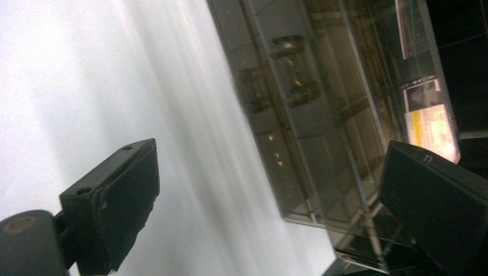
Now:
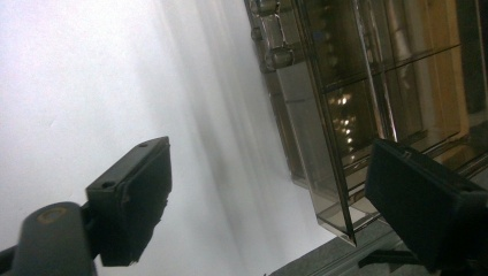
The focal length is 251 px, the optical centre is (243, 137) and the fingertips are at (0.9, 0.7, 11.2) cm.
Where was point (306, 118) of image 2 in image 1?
[325, 152]
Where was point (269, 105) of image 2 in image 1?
[254, 143]
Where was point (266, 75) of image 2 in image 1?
[249, 115]
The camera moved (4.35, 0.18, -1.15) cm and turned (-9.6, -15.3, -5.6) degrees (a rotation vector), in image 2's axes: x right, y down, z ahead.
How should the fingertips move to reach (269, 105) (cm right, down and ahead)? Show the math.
Match in image 1: (254, 143)
Lens distortion: small
Corrected for the turn = (254, 143) rotated by (9.6, 15.3, 5.6) degrees = (326, 104)
Shift in x = 326 - 269 = 57 px
Pixels from centre = 326 - 243 = 83 px
Depth = (focal length · move right - pixels from centre · move ahead) / shift = (251 · 4.35 - 83 · (-1.15)) / 57 = (1091.85 - (-95.45)) / 57 = 1187.3 / 57 = 20.8 cm
Right of the camera = (x - centre x) · depth / focal length = (269 - 243) · 20.8 / 251 = 2.2 cm
Down from the camera = (y - centre y) · depth / focal length = (105 - 137) · 20.8 / 251 = -2.7 cm
From the fingertips = (right, down, depth) - fingertips = (2.2, -2.7, 20.8) - (0.9, 0.7, 11.2) = (1.3, -3.4, 9.6) cm
Would closing now pinch that exact spot? no
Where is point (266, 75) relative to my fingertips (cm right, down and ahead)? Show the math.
Match in image 1: (249, 115)
Lens distortion: small
Corrected for the turn = (249, 115) rotated by (9.6, 15.3, 5.6) degrees = (324, 74)
Shift in x = 324 - 266 = 58 px
Pixels from centre = 324 - 243 = 81 px
Depth = (focal length · move right - pixels from centre · move ahead) / shift = (251 · 4.35 - 81 · (-1.15)) / 58 = (1091.85 - (-93.15)) / 58 = 1185 / 58 = 20.4 cm
Right of the camera = (x - centre x) · depth / focal length = (266 - 243) · 20.4 / 251 = 1.9 cm
Down from the camera = (y - centre y) · depth / focal length = (75 - 137) · 20.4 / 251 = -5.0 cm
From the fingertips = (right, down, depth) - fingertips = (1.9, -5.0, 20.4) - (0.9, 0.7, 11.2) = (1.0, -5.7, 9.2) cm
Would closing now pinch that exact spot? no
